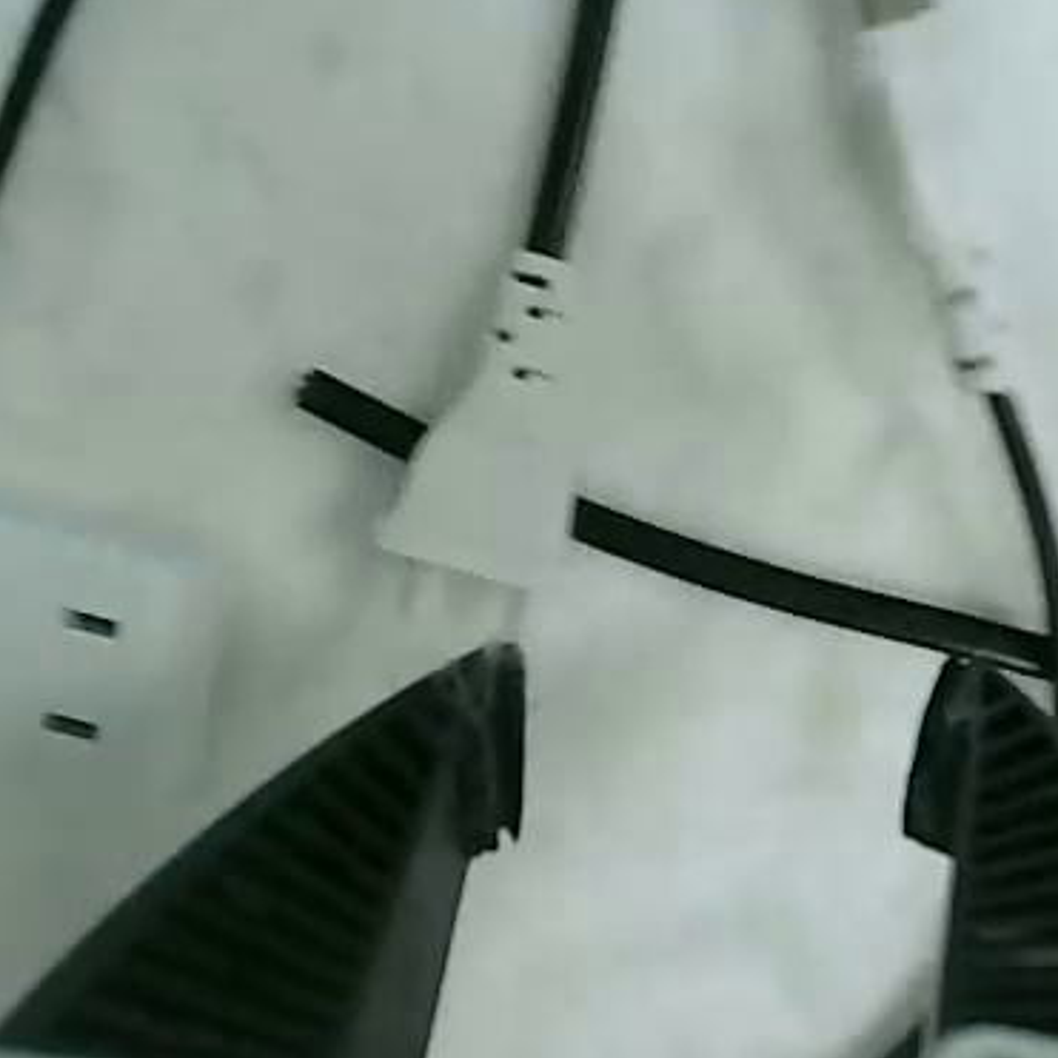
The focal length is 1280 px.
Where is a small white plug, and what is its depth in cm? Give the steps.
Position in the image: (483, 511)
Edges: (459, 568), (569, 327)
Size in pixels = sqrt((569 - 459)**2 + (568 - 327)**2) = 265 px
Physical size ~ 3.2 cm
Depth = focal length * physical size / size in pixels = 1280 * 3.2 / 265 = 15.5 cm
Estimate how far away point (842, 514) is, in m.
0.15
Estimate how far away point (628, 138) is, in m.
0.15
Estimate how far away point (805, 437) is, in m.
0.15
